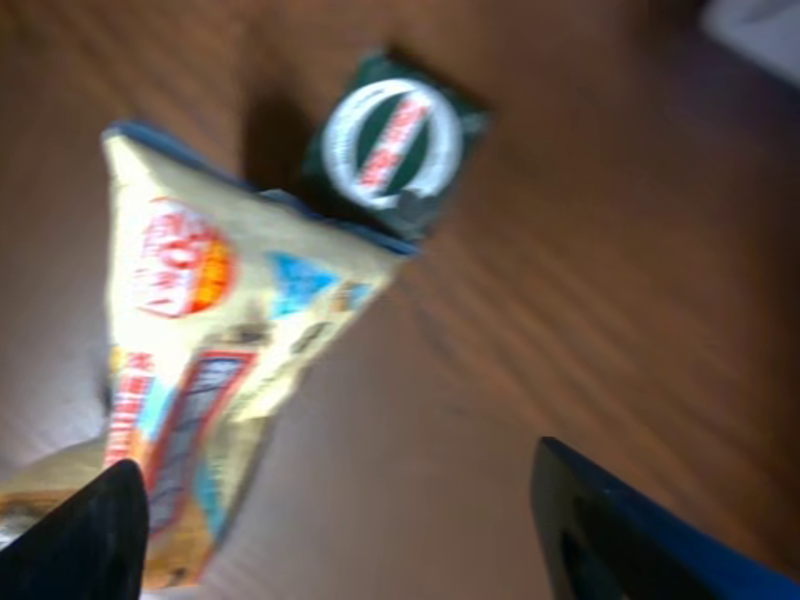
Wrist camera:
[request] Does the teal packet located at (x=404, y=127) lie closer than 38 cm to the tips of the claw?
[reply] yes
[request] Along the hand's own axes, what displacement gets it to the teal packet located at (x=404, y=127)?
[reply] right 3.4 cm, then up 4.0 cm, then forward 17.6 cm
